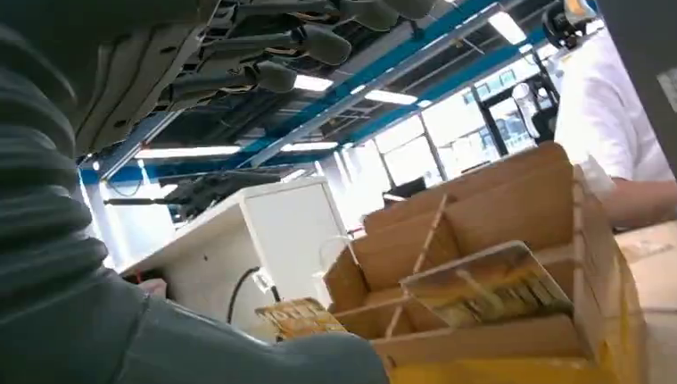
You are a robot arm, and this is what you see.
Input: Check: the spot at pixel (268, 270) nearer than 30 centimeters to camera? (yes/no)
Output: No
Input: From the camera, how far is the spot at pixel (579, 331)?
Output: 14.2 centimeters
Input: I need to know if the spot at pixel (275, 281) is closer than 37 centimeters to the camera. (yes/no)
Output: No
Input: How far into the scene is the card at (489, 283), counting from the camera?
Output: 15.4 centimeters
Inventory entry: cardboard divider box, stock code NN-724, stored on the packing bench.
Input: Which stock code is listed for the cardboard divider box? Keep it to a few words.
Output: Stock code NN-724
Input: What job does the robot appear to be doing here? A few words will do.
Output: Sorting cards into a divided box
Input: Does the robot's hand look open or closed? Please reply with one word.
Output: Open
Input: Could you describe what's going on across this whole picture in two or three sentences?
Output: A tilted view from a robot's wrist shows a dark robotic hand along the top and left, with a divided brown cardboard box holding a printed card in front of it. Another printed card is near the hand's thumb, and a person in a white top is at the right. Behind them is a bright indoor space with blue beams, strip lights, large windows and a white cabinet.
